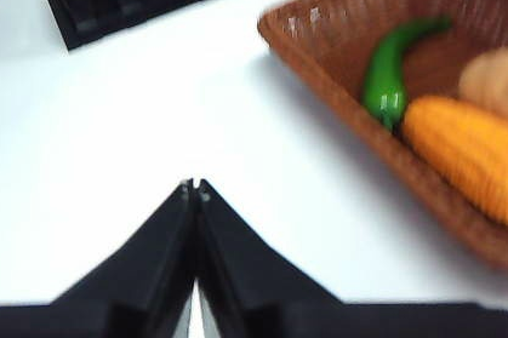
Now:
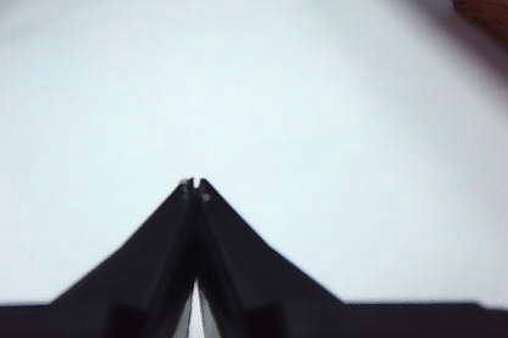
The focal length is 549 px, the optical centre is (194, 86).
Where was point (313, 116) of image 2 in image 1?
hidden
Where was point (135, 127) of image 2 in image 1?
[59, 267]
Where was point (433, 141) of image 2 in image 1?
[291, 229]
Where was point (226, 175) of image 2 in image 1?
hidden
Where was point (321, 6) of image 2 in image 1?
[202, 95]
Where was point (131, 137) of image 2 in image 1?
[58, 278]
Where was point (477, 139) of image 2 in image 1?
[323, 220]
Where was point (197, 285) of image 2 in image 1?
on the gripper
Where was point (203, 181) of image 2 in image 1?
on the gripper
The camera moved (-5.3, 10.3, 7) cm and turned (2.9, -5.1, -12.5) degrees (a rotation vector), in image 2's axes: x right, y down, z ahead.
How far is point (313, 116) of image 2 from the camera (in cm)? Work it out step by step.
Same point in image 1: hidden, so can't triangulate
Estimated depth ≈ 31.9 cm
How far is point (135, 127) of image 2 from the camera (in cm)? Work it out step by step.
Same point in image 1: (59, 267)
Lens distortion: small
Without the rotation = (59, 267) rotated by (-2.9, 5.1, 12.5) degrees = (69, 266)
Parallax in y = 266 − 127 = 139 px
Pixels from centre = 266 − 86 = 180 px
Depth = (focal length × move down − pixels from centre × move ahead) / parallax = (549 × 10.3 − 180 × 7) / 139 = (5654.7 − 1260) / 139 = 4394.7 / 139 = 31.6 cm
